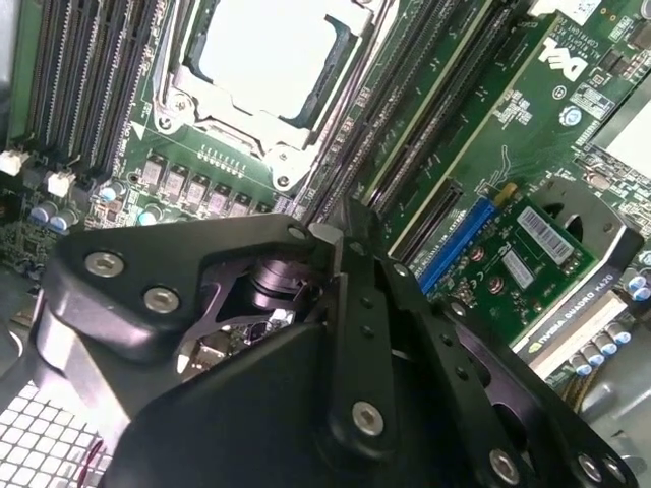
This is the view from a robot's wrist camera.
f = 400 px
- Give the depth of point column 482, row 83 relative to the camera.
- about 0.150 m
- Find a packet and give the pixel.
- can't see any packet
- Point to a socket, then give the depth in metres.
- column 264, row 60, 0.153 m
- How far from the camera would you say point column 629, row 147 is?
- about 0.162 m
